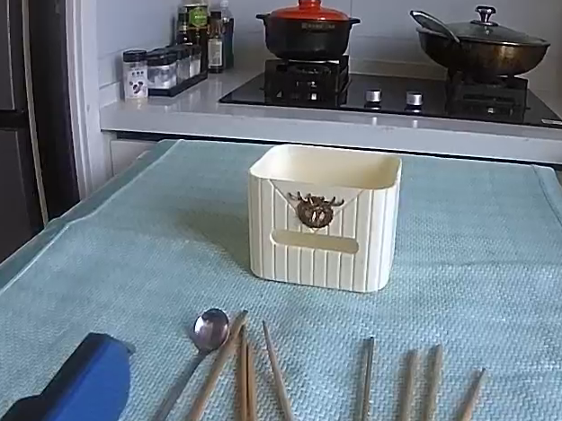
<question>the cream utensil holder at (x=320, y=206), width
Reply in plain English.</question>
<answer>Around 16.1 cm across.</answer>
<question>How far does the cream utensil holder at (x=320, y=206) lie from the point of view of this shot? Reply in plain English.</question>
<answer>The camera is 58.2 cm from the cream utensil holder at (x=320, y=206).</answer>
